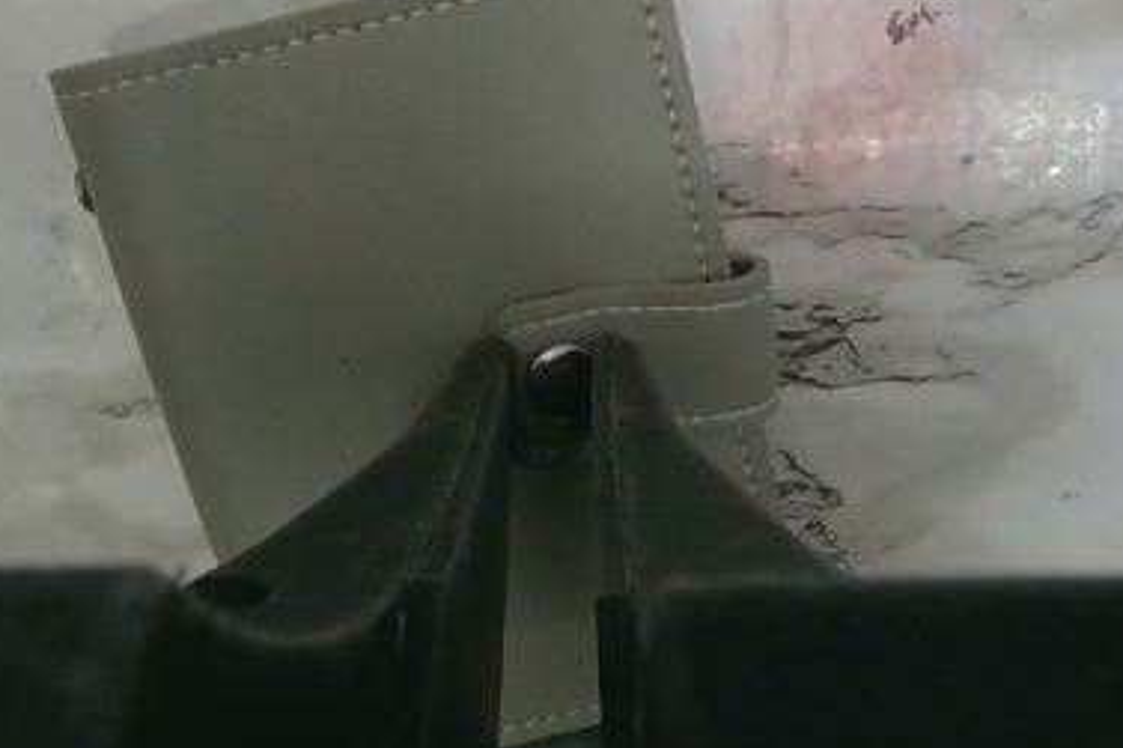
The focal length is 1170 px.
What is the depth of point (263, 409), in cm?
15.5
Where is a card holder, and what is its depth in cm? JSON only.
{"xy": [391, 198], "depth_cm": 14.7}
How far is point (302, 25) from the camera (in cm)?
14.1
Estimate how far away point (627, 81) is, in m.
0.144
